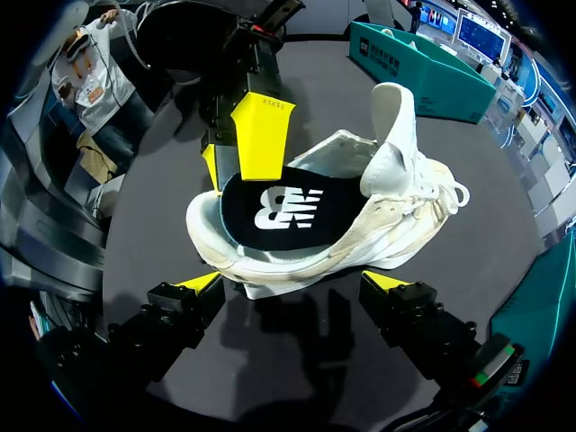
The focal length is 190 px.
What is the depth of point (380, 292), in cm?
8.0
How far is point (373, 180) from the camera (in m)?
0.088
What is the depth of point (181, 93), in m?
0.431
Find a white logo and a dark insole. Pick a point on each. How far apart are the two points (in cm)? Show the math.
White logo: at (292, 195), depth ≈ 13.3 cm
Dark insole: at (307, 209), depth ≈ 13.7 cm
Difference in the image plane ≈ 1.4 cm
Depth difference = 13.7 − 13.3 = 0.4 cm
Distance = √(difference in the image plane² + depth difference²) = √(1.4² + 0.4²) = 1.5 cm
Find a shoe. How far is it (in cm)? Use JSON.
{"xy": [394, 191], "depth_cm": 9.8}
